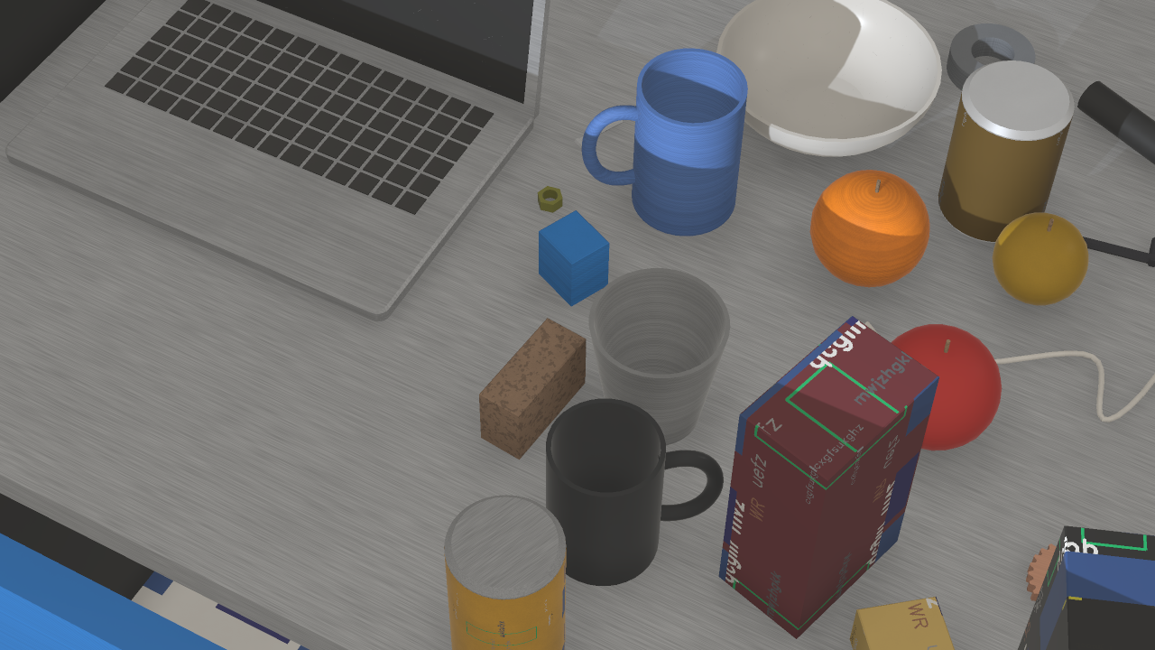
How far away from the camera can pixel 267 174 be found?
4.498ft

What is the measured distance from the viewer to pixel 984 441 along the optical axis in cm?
124.9

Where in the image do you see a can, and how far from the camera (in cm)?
[1004,147], 127.8 cm

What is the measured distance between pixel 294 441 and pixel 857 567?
0.36 m

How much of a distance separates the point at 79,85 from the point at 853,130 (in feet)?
1.85

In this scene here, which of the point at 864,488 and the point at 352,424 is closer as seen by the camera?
the point at 864,488

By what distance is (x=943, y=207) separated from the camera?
4.464 ft

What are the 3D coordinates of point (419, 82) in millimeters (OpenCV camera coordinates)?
(-116, -177, 1430)

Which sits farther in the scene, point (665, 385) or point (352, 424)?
point (352, 424)

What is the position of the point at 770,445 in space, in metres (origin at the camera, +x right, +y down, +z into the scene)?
(0.103, 0.065, 1.048)

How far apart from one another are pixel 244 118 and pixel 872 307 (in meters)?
0.47

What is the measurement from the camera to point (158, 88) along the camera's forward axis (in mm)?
1423

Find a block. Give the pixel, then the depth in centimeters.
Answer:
(573,257), 128.1 centimeters

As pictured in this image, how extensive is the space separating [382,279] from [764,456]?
359mm

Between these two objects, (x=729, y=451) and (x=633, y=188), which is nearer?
(x=729, y=451)

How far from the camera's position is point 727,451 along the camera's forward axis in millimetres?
1242

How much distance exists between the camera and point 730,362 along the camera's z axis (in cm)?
128.7

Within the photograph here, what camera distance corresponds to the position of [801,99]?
143.4 cm

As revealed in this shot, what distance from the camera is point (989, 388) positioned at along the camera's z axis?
120.0 centimetres
